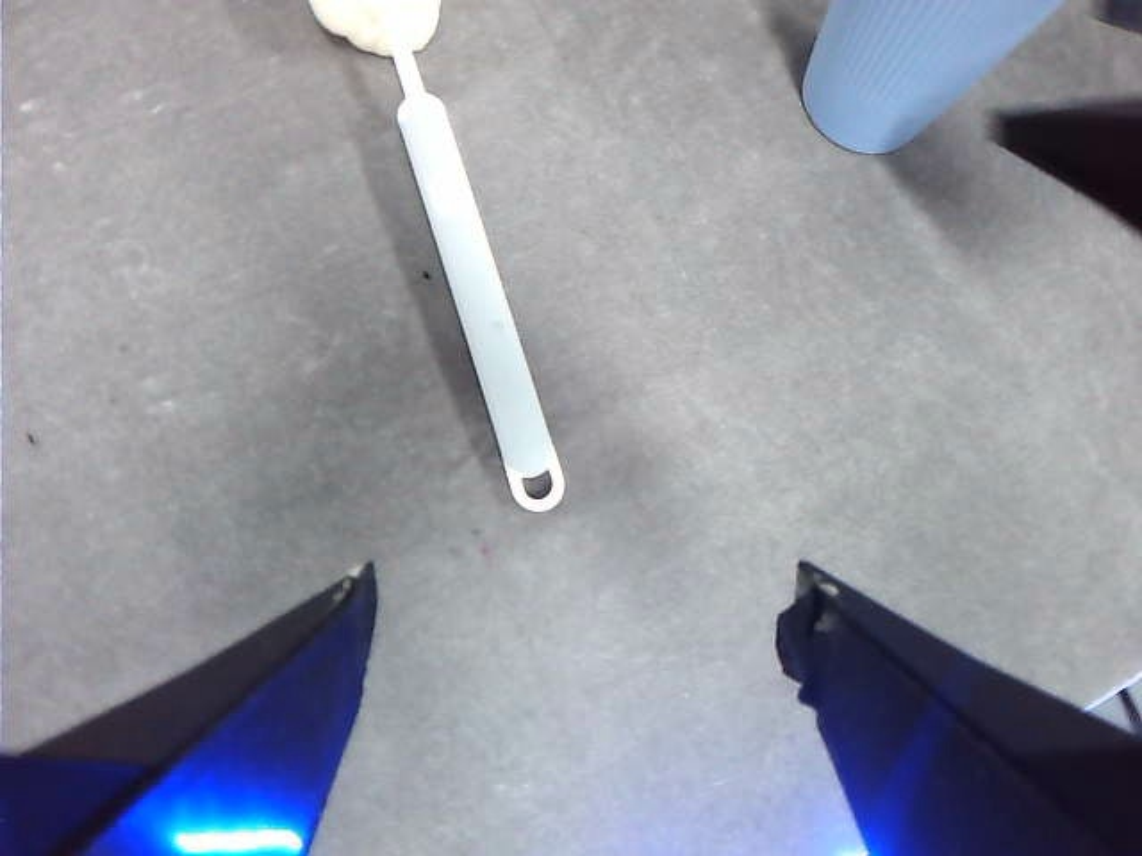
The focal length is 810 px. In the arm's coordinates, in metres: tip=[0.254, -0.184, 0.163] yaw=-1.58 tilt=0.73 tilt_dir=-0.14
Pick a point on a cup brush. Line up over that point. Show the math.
Cup brush: at (473, 284)
Spot straight below the gripper: (534, 669)
Gap right in the image ≈ -0.027 m
Gap up in the image ≈ 0.135 m
Image right, in the arm's axes = (cos(yaw), sin(yaw)) = (cos(-1.58), sin(-1.58)) = (-0.009, -1.000)
Image up, in the arm's axes = (-sin(yaw), cos(yaw)) = (1.000, -0.009)
Move = gap right × image right + gap up × image up = -0.027 × (-0.009, -1.000) + 0.135 × (1.000, -0.009) = (0.135, 0.026) m
Goal = tip + move = (0.254, -0.184) + (0.135, 0.026) = (0.389, -0.158) m
Distance to move = √(0.135² + 0.026²) = 0.137 m
Already lined up (within 0.02 m)? 0.137 ≥ 0.02, so no
